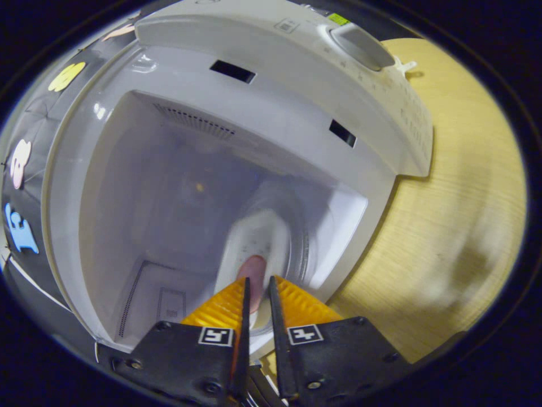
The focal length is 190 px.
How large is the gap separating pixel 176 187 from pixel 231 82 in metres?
0.288

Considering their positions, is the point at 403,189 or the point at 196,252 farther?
the point at 196,252

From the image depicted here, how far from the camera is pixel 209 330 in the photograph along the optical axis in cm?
5.8

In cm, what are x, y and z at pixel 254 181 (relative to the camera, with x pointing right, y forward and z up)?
(-3.1, 35.4, 4.9)

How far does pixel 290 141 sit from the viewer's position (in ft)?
0.318

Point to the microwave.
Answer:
(283, 73)

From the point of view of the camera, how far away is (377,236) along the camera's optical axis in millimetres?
156

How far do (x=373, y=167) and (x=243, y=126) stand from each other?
10.3 cm

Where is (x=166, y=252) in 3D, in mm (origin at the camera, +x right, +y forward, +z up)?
(-232, 341, -126)

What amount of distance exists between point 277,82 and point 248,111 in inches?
1.09

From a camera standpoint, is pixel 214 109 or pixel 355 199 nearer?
pixel 214 109

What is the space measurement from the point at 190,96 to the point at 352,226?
0.491 ft

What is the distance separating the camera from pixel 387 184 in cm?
13.5

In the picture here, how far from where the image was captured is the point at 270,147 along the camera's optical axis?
108 mm

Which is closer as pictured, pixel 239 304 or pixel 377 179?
pixel 239 304

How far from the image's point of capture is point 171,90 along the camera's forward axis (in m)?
0.063

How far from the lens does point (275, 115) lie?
88 millimetres

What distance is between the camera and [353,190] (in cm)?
12.5
